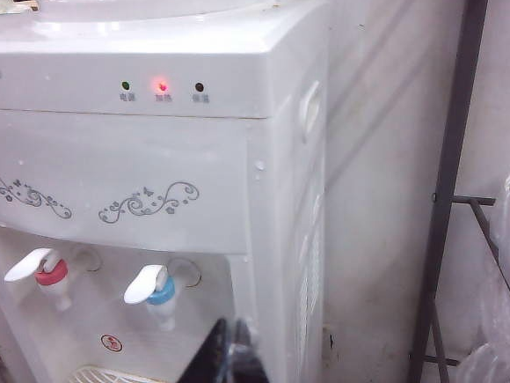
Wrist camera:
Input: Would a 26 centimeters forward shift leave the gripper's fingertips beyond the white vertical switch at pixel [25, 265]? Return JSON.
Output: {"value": true}
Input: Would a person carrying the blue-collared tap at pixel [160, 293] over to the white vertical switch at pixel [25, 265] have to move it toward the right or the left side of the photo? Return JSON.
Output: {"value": "left"}
